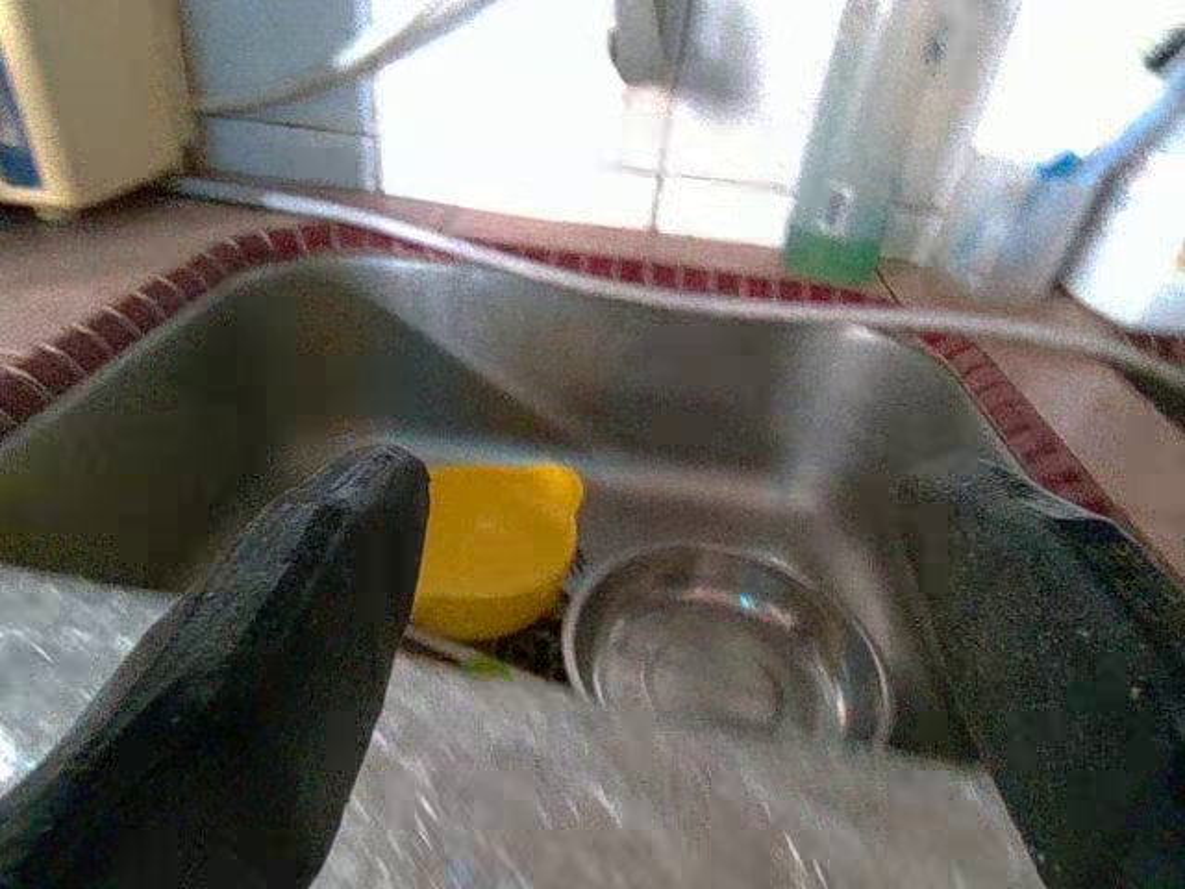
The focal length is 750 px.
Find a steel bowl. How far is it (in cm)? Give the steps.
Pixel: (726, 639)
Endpoints: (575, 603), (882, 672)
Span in pixels = sqrt((882 - 575)**2 + (672 - 603)**2) = 315 px
Physical span ~ 15.7 cm
Depth = focal length * physical span / span in pixels = 750 * 15.7 / 315 = 37.4 cm
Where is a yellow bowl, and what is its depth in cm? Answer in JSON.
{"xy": [486, 549], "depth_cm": 36.2}
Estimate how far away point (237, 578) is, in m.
0.064
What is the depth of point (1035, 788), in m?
0.073
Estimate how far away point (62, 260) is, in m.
0.344
